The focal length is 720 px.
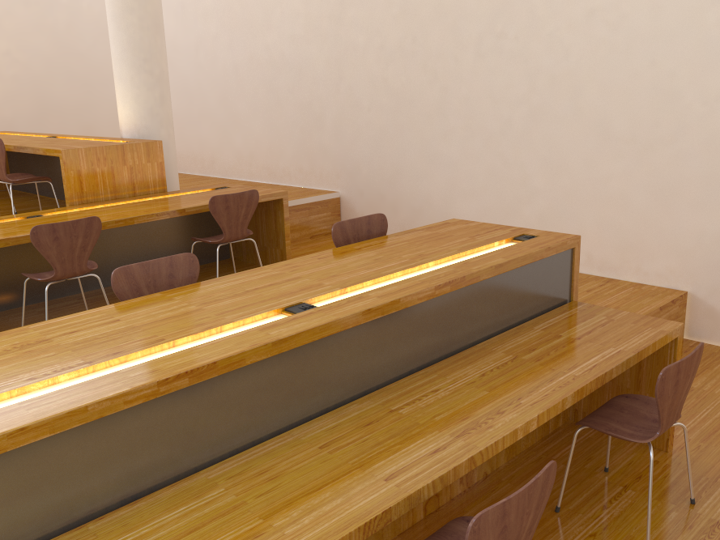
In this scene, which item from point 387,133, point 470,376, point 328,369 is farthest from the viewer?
point 387,133

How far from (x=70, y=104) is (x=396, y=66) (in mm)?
4474

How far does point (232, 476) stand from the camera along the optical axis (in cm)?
201

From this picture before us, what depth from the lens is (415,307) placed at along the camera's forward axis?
266 cm

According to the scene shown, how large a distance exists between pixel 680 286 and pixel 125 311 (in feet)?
11.6

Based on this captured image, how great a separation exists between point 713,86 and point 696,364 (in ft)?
7.42

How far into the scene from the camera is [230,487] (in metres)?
1.96

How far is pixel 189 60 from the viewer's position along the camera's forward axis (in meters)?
7.92

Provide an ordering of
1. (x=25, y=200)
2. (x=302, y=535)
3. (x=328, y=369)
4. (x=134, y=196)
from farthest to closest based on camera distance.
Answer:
(x=25, y=200) → (x=134, y=196) → (x=328, y=369) → (x=302, y=535)

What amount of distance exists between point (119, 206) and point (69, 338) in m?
2.71

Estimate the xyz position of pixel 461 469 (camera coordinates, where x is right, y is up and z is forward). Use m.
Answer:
(0.29, -0.57, 2.06)

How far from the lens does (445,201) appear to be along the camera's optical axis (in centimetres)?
578

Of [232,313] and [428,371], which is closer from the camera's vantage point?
[232,313]

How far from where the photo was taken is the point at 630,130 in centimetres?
461

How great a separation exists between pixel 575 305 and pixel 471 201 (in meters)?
2.31

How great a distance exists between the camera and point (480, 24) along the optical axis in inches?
206

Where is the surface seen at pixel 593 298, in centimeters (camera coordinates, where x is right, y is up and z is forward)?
(145, -18, 448)

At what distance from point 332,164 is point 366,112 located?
0.66 meters

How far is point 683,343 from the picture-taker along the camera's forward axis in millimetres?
4543

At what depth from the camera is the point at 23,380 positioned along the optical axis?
6.32 ft

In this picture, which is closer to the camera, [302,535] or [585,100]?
[302,535]

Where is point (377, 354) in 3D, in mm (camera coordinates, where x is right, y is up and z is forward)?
(63, -298, 2546)
